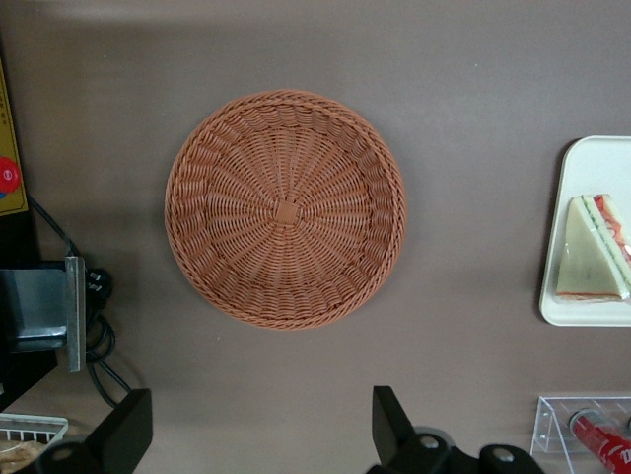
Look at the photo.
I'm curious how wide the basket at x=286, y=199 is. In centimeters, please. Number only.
29

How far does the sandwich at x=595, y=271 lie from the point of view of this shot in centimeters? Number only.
48

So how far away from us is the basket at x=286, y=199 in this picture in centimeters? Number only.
50

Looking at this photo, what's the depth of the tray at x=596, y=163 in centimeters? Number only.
50

